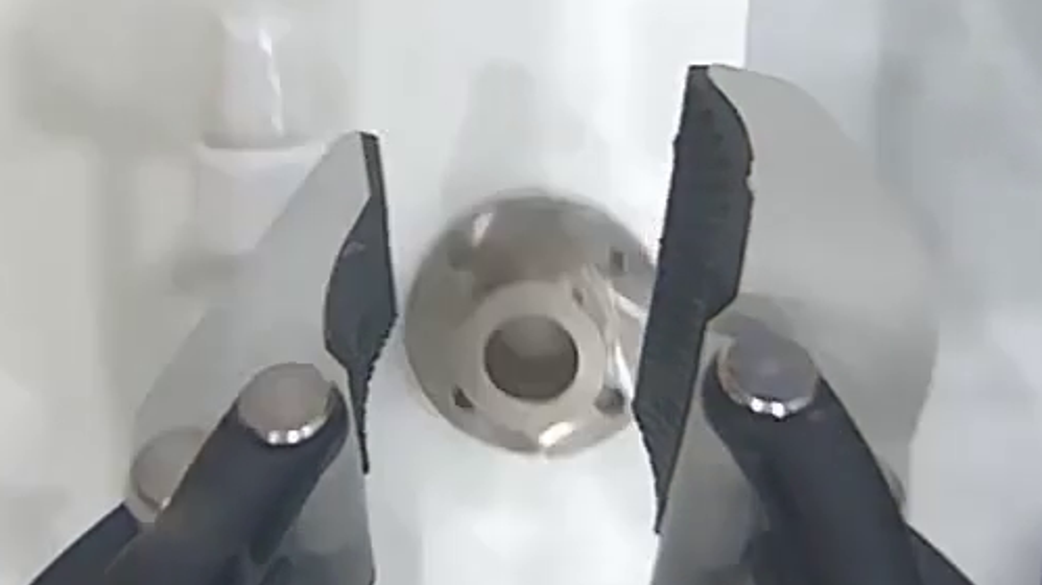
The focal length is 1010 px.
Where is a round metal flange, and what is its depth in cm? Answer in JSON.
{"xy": [531, 299], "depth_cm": 19.7}
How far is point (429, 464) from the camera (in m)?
0.227
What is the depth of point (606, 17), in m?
0.204
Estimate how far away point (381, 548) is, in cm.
23.2
